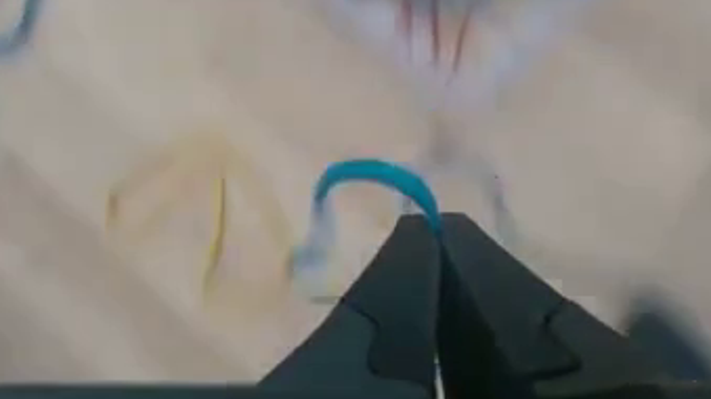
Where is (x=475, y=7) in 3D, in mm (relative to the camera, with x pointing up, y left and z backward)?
(99, -61, -342)

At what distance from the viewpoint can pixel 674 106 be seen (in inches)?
13.04

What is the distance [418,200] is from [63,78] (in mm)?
195

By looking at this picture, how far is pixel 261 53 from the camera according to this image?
34.7cm

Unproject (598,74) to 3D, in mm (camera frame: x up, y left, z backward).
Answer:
(63, -122, -335)

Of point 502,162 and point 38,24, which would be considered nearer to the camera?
point 502,162

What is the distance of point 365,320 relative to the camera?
0.074 metres

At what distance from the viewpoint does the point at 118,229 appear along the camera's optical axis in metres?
0.340

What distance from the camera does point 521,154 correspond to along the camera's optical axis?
333 millimetres

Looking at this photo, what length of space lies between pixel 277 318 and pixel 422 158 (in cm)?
10.4

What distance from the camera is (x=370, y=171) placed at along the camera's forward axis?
13.24 inches

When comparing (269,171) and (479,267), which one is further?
(269,171)

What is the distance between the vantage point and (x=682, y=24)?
1.101ft

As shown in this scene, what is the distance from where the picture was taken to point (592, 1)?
0.340m

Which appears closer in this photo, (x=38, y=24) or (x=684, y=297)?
(x=684, y=297)

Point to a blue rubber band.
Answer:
(359,185)

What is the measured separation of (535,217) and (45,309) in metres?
0.244

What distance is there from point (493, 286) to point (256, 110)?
0.275 m
